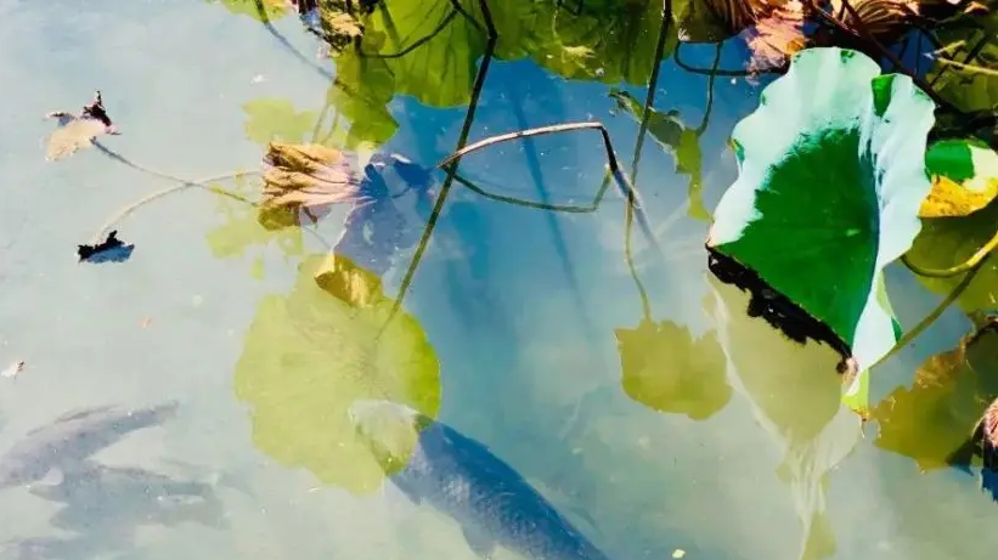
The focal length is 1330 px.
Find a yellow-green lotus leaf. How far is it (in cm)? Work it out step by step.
Position in the image: (330, 377)
Edges: (293, 464), (373, 294)
Span in pixels = √((373 − 293)² + (464 − 294)²) = 188 px
Real span ≈ 21.9 cm
Depth = focal length × real span ÷ span in pixels = 1330 × 21.9 ÷ 188 = 154.9 cm
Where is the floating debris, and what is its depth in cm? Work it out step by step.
Position in the image: (78, 129)
Edges: (44, 152), (106, 109)
Span in pixels = √((106 − 44)² + (152 − 109)²) = 75 px
Real span ≈ 9.8 cm
Depth = focal length × real span ÷ span in pixels = 1330 × 9.8 ÷ 75 = 173.8 cm
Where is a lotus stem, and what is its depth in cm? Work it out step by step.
Position in the image: (565, 129)
Edges: (458, 148), (638, 194)
Span in pixels = √((638 − 458)² + (194 − 148)²) = 186 px
Real span ≈ 23.1 cm
Depth = focal length × real span ÷ span in pixels = 1330 × 23.1 ÷ 186 = 165.2 cm
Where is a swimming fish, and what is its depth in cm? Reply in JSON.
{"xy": [491, 504], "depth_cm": 144.8}
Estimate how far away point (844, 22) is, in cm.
169.9
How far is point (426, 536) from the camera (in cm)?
145.0
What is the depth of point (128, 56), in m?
1.82
